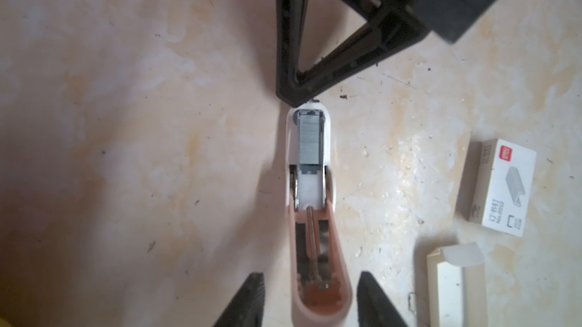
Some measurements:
Along its own axes, the gripper should go toward the open box sleeve by 9.8 cm to the right and 6.5 cm down.
To touch the open pink-and-white stapler, the robot must shift its gripper 0.6 cm to the right, 0.8 cm up and 4.3 cm forward.
The white staple box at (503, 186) lies roughly 14.0 cm from the fingertips.
